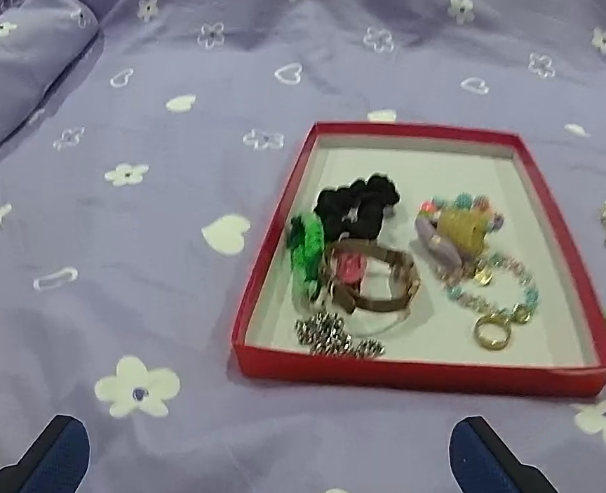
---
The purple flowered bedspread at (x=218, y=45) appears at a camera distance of fifty-eight centimetres.
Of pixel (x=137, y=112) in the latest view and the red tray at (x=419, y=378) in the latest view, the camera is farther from pixel (x=137, y=112) in the latest view.
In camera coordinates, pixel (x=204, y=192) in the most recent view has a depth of thirty-seven centimetres.
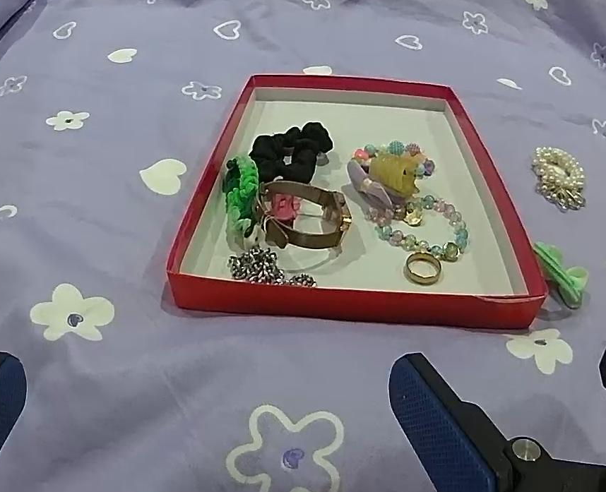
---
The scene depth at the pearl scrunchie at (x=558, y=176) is thirty-five centimetres.
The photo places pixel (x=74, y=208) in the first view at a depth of thirty-six centimetres.
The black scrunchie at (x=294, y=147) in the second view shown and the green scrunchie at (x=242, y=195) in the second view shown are eight centimetres apart.
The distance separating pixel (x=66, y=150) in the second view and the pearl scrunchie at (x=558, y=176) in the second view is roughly forty-four centimetres.
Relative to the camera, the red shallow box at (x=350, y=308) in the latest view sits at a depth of twenty-two centimetres.
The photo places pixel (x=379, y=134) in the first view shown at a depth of forty-three centimetres.
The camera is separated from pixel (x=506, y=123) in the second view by forty-two centimetres.
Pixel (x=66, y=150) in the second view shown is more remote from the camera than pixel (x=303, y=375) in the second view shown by sixteen centimetres.
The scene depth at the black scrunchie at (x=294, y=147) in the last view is thirty-four centimetres.
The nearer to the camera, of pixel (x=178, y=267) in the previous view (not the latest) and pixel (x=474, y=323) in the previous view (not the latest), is pixel (x=474, y=323) in the previous view (not the latest).
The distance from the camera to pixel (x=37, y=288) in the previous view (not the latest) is twenty-eight centimetres.
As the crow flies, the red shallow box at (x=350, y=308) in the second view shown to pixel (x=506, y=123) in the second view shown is thirty-three centimetres.
